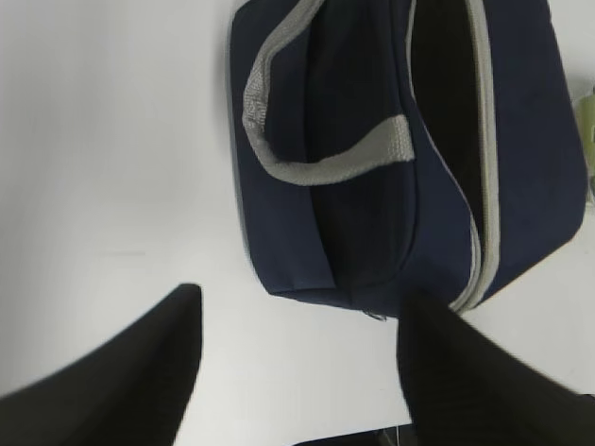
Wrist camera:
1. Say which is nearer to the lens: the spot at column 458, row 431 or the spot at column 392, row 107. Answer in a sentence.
From the camera's viewpoint, the closer of the spot at column 458, row 431 and the spot at column 392, row 107 is the spot at column 458, row 431.
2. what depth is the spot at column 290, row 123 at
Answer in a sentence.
From the lens, the spot at column 290, row 123 is about 30.8cm away.
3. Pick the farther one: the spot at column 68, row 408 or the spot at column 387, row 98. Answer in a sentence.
Of the spot at column 68, row 408 and the spot at column 387, row 98, the more remote from the camera is the spot at column 387, row 98.
